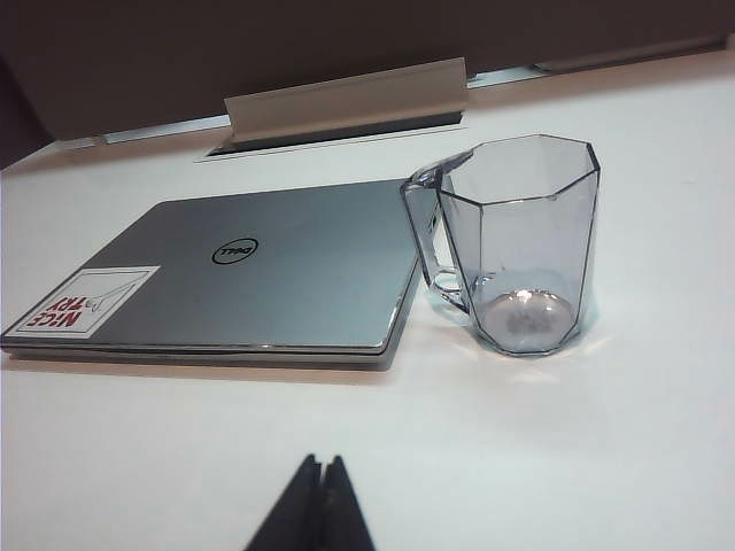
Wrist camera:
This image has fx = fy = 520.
depth at the cup at [523, 247] (cm) ... 25
the laptop at [253, 269] distance to camera (cm) ... 41
distance from camera to the spot at pixel [210, 83] (cm) ... 83
the spot at pixel [118, 179] depth (from camera) (cm) ... 76
farther from camera (the spot at pixel [78, 263] vs the spot at pixel [314, 38]) ... spot at pixel [314, 38]
the spot at pixel [275, 295] distance from lens (cm) ... 37
farther item, the spot at pixel [414, 158] vs the spot at pixel [714, 458] ... spot at pixel [414, 158]
